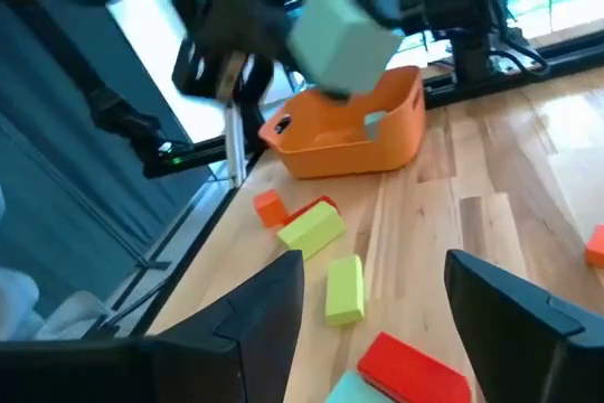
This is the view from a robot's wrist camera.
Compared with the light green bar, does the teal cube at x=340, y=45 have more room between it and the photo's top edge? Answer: No
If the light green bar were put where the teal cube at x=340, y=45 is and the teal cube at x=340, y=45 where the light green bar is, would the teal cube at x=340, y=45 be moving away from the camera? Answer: Yes
